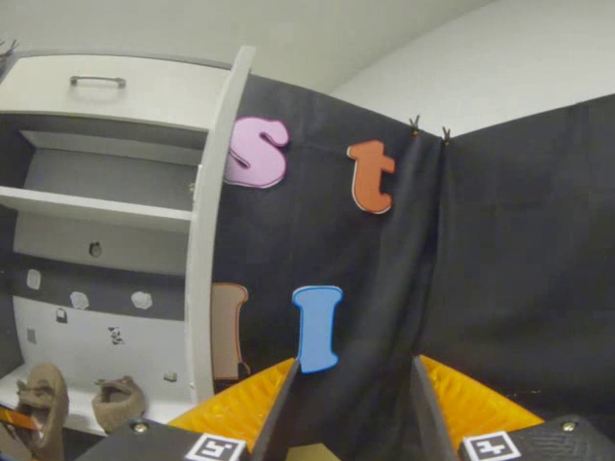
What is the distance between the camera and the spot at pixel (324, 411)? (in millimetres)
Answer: It's roughly 831 mm from the lens.
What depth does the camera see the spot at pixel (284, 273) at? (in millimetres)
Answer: Its depth is about 839 mm.
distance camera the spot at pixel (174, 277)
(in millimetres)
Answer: Roughly 715 mm from the viewpoint.
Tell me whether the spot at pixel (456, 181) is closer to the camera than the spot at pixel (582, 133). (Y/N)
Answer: N
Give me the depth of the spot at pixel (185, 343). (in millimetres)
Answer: Depth: 689 mm.
